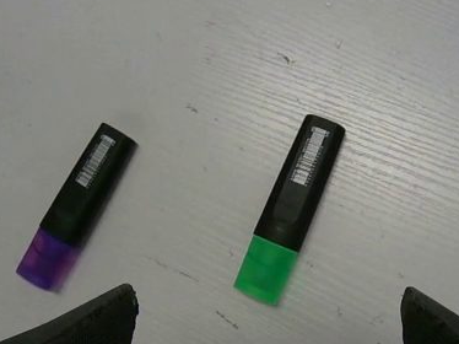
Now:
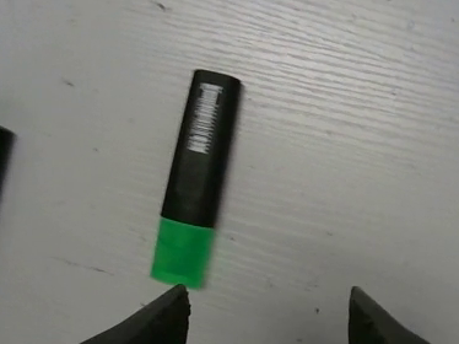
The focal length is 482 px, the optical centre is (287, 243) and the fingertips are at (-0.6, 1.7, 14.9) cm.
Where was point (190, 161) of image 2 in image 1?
[290, 190]
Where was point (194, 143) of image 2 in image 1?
[297, 175]
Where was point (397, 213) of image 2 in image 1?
out of view
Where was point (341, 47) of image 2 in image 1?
[437, 115]
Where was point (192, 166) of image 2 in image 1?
[290, 195]
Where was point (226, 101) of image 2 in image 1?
[330, 144]
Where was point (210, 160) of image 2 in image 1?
[308, 192]
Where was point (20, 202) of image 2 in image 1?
[128, 203]
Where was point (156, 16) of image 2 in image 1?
[280, 66]
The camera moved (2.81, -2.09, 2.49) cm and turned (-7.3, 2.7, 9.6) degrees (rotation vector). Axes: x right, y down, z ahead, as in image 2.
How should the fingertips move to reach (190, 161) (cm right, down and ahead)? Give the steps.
Same point in image 1: (290, 190)
Lens distortion: small
Corrected for the turn = (290, 190) rotated by (7.3, -2.7, -9.6) degrees = (253, 129)
Parallax in x = 253 - 190 = 63 px
Pixels from centre = 253 - 287 = -34 px
Depth = (focal length · move right - pixels from centre · move ahead) / parallax = (482 · 2.81 - (-34) · 2.49) / 63 = (1354.42 - (-84.66)) / 63 = 1439.08 / 63 = 22.8 cm
Right of the camera = (x - centre x) · depth / focal length = (190 - 287) · 22.8 / 482 = -4.6 cm
Down from the camera = (y - centre y) · depth / focal length = (161 - 243) · 22.8 / 482 = -3.9 cm
From the fingertips = (right, down, depth) - fingertips = (-4.6, -3.9, 22.8) - (-0.6, 1.7, 14.9) = (-4.0, -5.6, 7.9) cm
Between the fingers? no
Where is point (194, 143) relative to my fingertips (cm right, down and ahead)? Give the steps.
Same point in image 1: (297, 175)
Lens distortion: small
Corrected for the turn = (297, 175) rotated by (7.3, -2.7, -9.6) degrees = (257, 112)
Parallax in x = 257 - 194 = 63 px
Pixels from centre = 257 - 287 = -30 px
Depth = (focal length · move right - pixels from centre · move ahead) / parallax = (482 · 2.81 - (-30) · 2.49) / 63 = (1354.42 - (-74.7)) / 63 = 1429.12 / 63 = 22.7 cm
Right of the camera = (x - centre x) · depth / focal length = (194 - 287) · 22.7 / 482 = -4.4 cm
Down from the camera = (y - centre y) · depth / focal length = (143 - 243) · 22.7 / 482 = -4.7 cm
From the fingertips = (right, down, depth) - fingertips = (-4.4, -4.7, 22.7) - (-0.6, 1.7, 14.9) = (-3.8, -6.4, 7.8) cm
Between the fingers? no
